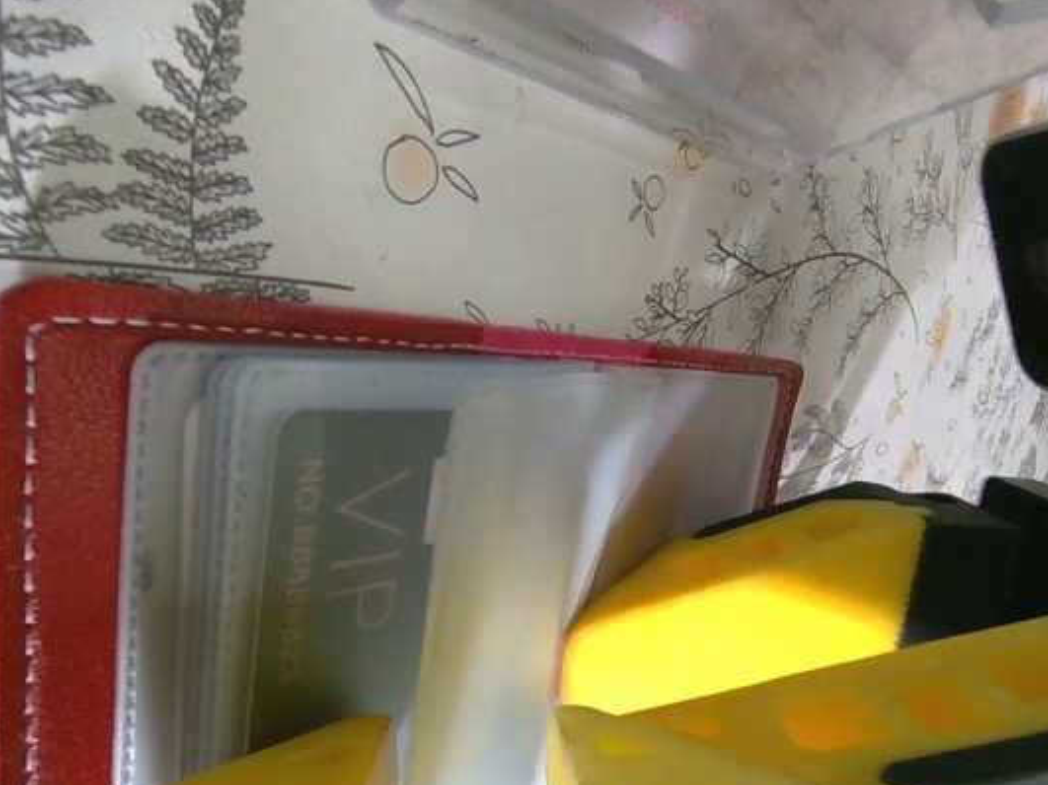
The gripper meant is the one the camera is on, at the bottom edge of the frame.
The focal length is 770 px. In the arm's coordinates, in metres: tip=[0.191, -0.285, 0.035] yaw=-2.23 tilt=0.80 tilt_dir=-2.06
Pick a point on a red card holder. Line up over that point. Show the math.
Red card holder: pixel (56, 586)
Where the gripper would land: (389, 695)
Error right in the image: about -0.037 m
Error up in the image: about 0.030 m
Image right, in the arm's axes = (cos(yaw), sin(yaw)) = (cos(-2.23), sin(-2.23)) = (-0.612, -0.790)
Image up, in the arm's axes = (-sin(yaw), cos(yaw)) = (0.790, -0.612)
Move = error right * image right + error up * image up = -0.037 * (-0.612, -0.790) + 0.030 * (0.790, -0.612) = (0.046, 0.011) m
Goal = tip + move = (0.191, -0.285) + (0.046, 0.011) = (0.237, -0.274) m
Length of the move = sqrt(0.046^2 + 0.011^2) = 0.047 m
Lined up before moving (within 0.02 m)? 0.047 >= 0.02, so no
